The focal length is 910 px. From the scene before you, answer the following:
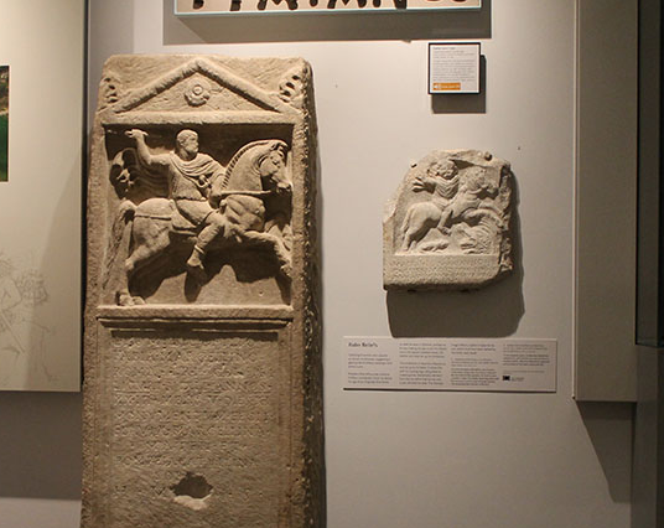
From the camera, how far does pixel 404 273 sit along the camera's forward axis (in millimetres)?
3688

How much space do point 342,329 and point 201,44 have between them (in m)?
1.34

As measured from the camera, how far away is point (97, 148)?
3.70m

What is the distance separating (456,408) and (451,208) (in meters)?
0.82

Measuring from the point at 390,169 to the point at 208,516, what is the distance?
1.58m

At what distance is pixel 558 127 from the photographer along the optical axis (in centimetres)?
375

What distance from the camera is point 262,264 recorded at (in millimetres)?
3703

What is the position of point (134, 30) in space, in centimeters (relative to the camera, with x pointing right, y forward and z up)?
(-84, 393, 99)

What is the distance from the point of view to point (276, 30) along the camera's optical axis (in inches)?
152

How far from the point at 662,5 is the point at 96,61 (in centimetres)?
230

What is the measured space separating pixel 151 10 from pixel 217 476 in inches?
77.5

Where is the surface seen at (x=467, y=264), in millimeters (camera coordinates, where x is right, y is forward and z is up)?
(546, 3662, -3)

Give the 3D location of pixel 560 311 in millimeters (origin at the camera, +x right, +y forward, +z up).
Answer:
(939, 3727, -196)

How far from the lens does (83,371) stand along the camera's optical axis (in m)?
3.78

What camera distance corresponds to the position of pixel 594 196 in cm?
365

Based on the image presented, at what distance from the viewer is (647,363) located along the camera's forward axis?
3433mm

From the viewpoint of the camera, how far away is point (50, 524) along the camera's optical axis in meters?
3.91

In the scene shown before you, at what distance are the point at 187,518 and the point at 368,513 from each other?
0.75 meters
